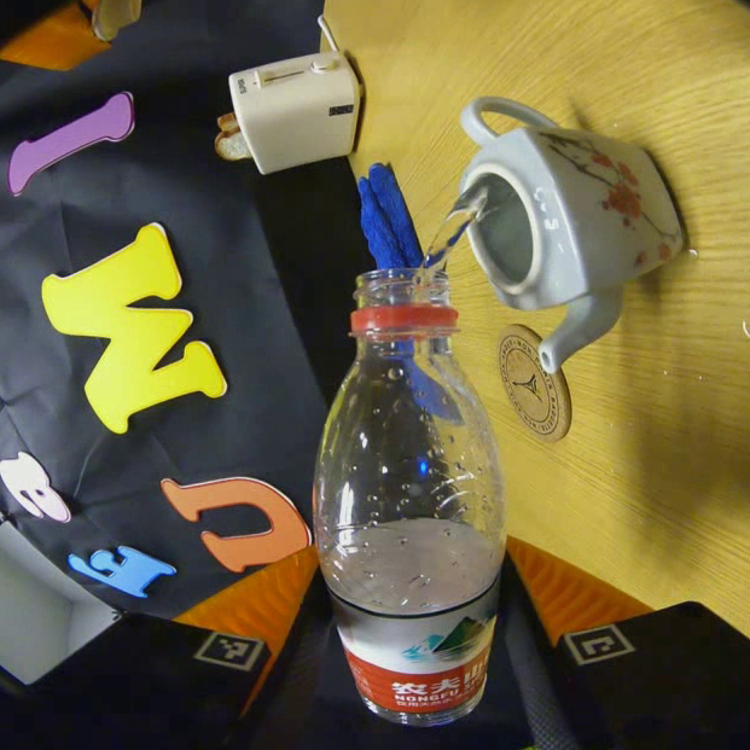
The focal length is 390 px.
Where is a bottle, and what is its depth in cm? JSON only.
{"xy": [406, 480], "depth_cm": 9.2}
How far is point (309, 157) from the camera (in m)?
0.44
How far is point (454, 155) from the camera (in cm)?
26.4
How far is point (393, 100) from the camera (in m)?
0.31
